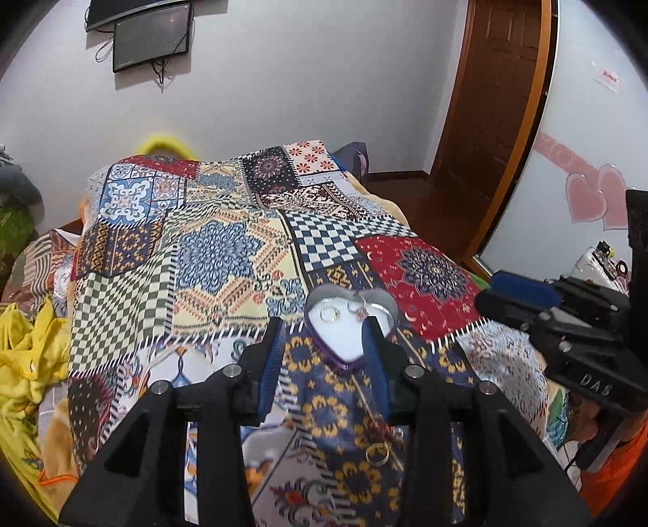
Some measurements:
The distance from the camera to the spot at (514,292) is 15.2 cm.
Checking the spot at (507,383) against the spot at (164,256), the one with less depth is the spot at (507,383).
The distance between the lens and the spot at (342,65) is 114.6 cm.
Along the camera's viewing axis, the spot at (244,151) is 129.2 cm out.
